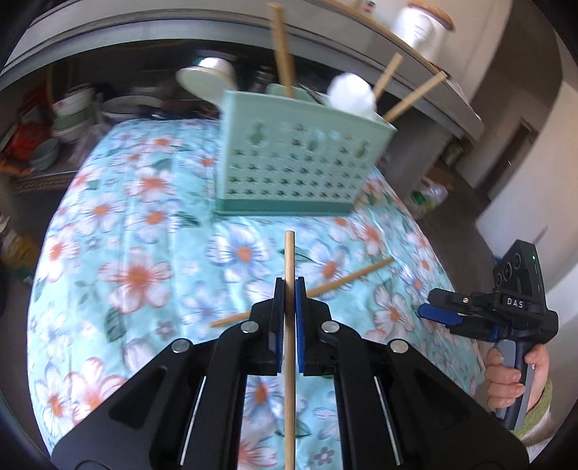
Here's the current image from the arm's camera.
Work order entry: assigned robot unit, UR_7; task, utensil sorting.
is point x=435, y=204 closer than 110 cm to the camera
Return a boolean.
true
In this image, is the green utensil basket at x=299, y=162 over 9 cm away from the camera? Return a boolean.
true
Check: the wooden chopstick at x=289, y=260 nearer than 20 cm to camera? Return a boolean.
true
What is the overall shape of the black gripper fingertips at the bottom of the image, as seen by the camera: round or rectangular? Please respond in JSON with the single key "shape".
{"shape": "rectangular"}
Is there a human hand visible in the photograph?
Yes, there is.
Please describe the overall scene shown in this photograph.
A black gripper extends over a surface covered with a light blue floral pattern, on which thin wooden sticks can be seen. Beyond it stands a green container holding several utensils, with assorted items stored in the darker area to the left. At the right, a hand holds a black handheld device.
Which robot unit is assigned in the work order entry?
The assigned robot unit is UR_7.
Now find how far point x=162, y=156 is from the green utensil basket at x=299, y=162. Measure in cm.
roughly 19.9 cm
